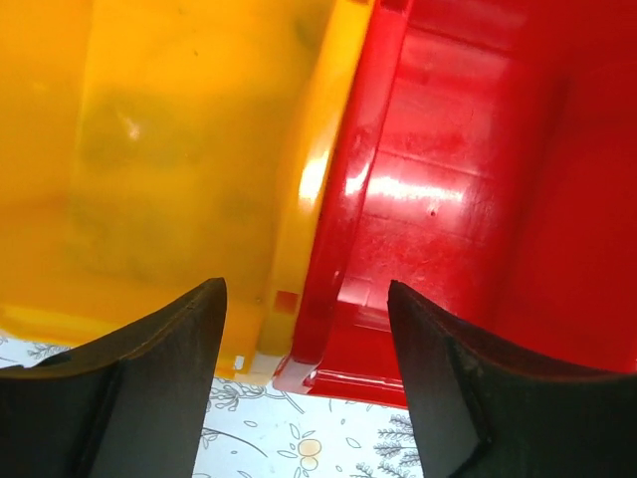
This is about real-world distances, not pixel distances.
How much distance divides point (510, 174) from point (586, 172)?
0.114 ft

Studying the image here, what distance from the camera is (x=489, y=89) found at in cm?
18.5

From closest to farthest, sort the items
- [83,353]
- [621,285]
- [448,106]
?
[83,353] < [621,285] < [448,106]

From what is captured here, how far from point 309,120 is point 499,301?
0.490 feet

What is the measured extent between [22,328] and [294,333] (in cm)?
11.1

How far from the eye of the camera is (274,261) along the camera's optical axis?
118mm

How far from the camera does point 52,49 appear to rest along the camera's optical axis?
0.495 feet

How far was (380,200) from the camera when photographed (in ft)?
0.628

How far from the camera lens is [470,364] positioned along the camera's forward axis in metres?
0.074

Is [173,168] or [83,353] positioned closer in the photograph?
[83,353]

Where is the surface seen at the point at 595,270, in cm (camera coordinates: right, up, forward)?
(11.0, -1.1, 14.9)

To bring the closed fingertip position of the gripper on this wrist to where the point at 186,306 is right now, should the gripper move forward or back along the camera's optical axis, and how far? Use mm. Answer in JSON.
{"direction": "back", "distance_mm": 38}

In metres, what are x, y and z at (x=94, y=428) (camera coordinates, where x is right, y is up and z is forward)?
(-0.034, -0.029, 0.060)

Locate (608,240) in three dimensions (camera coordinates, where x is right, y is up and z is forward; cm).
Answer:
(11.3, 0.1, 14.7)

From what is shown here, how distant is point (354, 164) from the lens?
0.367 feet

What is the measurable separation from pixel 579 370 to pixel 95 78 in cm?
20.2

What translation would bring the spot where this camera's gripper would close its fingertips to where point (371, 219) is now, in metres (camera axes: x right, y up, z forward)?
(0.031, 0.029, 0.043)

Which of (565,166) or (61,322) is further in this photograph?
(565,166)

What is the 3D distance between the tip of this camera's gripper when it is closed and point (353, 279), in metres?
0.054

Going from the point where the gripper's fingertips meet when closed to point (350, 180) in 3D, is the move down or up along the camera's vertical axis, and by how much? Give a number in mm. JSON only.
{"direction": "up", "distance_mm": 36}

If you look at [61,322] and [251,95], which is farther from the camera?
[251,95]

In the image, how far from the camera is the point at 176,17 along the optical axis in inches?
6.72

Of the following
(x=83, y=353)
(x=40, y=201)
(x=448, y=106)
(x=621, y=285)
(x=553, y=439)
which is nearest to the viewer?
(x=553, y=439)

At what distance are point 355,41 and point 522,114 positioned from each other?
122 millimetres

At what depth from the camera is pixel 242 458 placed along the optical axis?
21.3cm

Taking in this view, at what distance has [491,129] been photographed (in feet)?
0.618

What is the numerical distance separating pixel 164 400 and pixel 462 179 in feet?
0.539
